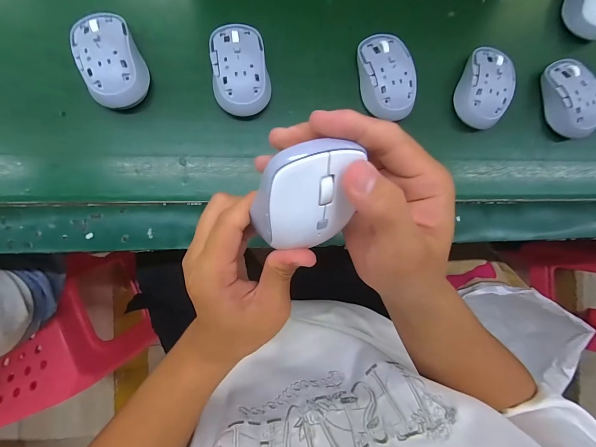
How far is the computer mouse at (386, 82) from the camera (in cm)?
34.5
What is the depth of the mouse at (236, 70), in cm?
32.7
